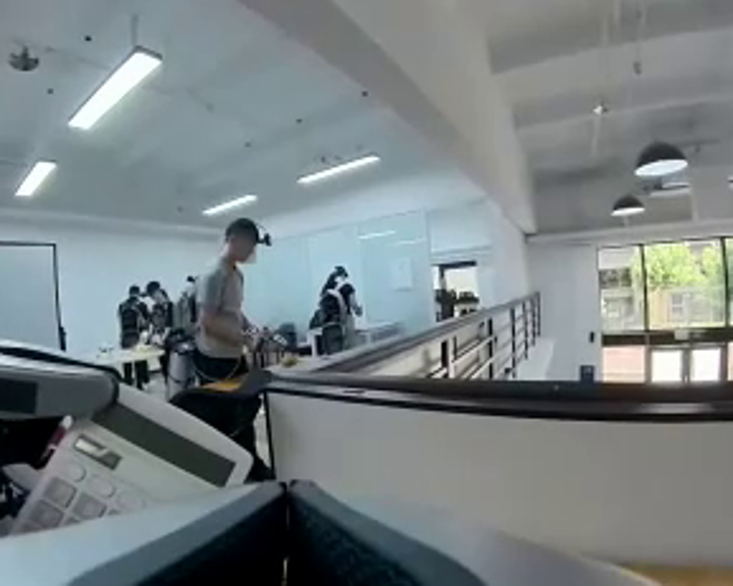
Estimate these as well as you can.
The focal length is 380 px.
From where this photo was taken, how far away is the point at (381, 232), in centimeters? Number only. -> 581.5
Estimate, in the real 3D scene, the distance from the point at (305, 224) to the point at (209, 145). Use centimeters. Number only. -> 203.2
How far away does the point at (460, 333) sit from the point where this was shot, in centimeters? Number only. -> 239.5
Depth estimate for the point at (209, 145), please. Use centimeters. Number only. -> 547.4
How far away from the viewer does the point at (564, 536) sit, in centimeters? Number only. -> 56.4
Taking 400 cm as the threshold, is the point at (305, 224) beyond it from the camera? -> Yes
